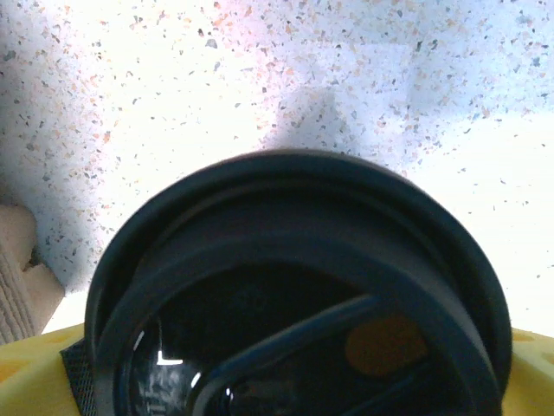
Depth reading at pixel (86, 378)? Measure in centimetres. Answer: 7.7 cm
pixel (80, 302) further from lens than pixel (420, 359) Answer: yes
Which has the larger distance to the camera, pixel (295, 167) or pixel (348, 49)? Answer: pixel (348, 49)
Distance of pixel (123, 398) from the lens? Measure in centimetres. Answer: 7.0 cm
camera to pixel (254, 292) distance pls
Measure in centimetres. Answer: 6.4 cm
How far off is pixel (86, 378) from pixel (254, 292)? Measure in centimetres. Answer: 4.8 cm
